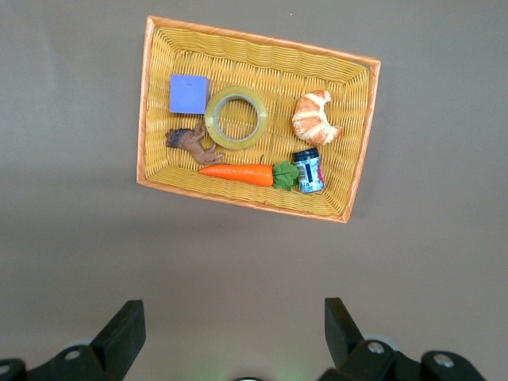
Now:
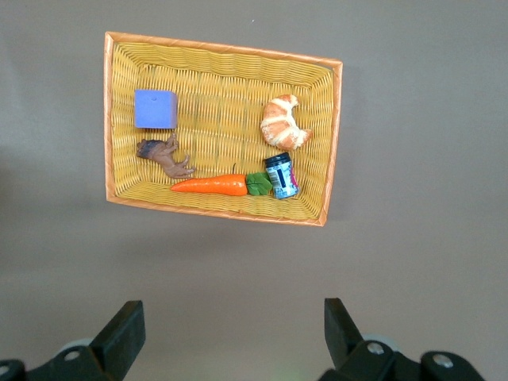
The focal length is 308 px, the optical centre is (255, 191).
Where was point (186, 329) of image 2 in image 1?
[202, 312]
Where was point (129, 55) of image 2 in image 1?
[168, 40]
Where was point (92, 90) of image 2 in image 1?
[127, 72]
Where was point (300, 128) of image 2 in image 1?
[331, 124]
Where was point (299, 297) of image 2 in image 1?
[314, 289]
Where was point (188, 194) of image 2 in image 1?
[215, 182]
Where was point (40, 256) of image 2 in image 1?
[67, 231]
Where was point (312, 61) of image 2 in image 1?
[350, 58]
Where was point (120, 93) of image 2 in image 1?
[156, 77]
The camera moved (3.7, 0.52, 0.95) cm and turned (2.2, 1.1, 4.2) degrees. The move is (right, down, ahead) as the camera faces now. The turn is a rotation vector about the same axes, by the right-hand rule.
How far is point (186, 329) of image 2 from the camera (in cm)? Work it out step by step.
In image 1: (202, 312)
Lens distortion: small
Without the rotation = (202, 312) rotated by (-2.2, -1.1, -4.2) degrees = (205, 330)
Disparity in x = 205 - 186 = 19 px
Pixels from centre = 205 - 255 = -50 px
Depth = (focal length × move right - pixels from centre × move ahead) / disparity = (308 × 3.7 - (-50) × 0.95) / 19 = (1139.6 - (-47.5)) / 19 = 1187.1 / 19 = 62.5 cm
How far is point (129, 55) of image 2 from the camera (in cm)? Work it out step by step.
In image 1: (168, 40)
Lens distortion: small
Without the rotation = (168, 40) rotated by (-2.2, -1.1, -4.2) degrees = (153, 60)
Disparity in x = 153 - 129 = 24 px
Pixels from centre = 153 - 255 = -102 px
Depth = (focal length × move right - pixels from centre × move ahead) / disparity = (308 × 3.7 - (-102) × 0.95) / 24 = (1139.6 - (-96.9)) / 24 = 1236.5 / 24 = 51.5 cm
